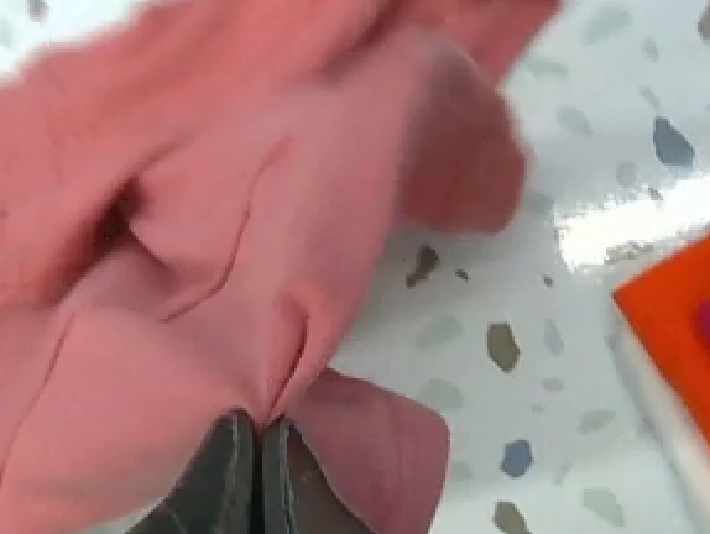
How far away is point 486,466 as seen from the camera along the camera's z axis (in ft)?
1.324

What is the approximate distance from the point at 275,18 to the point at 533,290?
0.506 ft

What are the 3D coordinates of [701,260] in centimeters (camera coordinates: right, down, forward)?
(12.3, -0.2, 35.9)

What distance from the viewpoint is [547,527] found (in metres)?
0.395

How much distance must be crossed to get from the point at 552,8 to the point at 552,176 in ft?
0.228

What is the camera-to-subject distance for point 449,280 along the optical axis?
0.414 m

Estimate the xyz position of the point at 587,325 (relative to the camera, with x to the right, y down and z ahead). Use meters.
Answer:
(0.092, 0.024, 0.398)

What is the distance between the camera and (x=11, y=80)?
0.438m

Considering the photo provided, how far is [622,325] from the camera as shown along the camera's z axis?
394mm

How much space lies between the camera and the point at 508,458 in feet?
1.316

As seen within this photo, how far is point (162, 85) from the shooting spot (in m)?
0.401

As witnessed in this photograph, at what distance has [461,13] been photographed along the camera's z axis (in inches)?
16.23

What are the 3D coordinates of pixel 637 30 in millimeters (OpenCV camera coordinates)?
(111, -94, 403)

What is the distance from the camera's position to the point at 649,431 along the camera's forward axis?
1.271 ft

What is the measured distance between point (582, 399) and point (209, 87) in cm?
19.7
